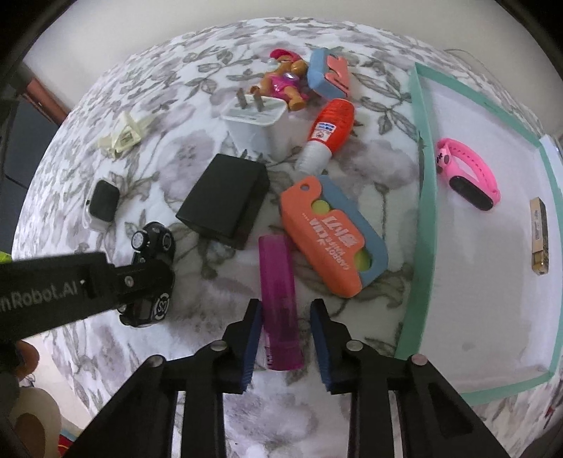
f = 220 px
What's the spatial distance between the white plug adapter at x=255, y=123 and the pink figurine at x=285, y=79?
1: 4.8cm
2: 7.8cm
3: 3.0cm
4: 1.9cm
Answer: 2: 7.8cm
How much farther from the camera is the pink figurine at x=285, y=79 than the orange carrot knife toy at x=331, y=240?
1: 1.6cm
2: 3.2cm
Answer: 2: 3.2cm
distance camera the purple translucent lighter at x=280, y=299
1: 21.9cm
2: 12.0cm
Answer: 2: 12.0cm
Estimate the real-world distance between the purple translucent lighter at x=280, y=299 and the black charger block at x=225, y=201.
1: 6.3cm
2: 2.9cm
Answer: 1: 6.3cm
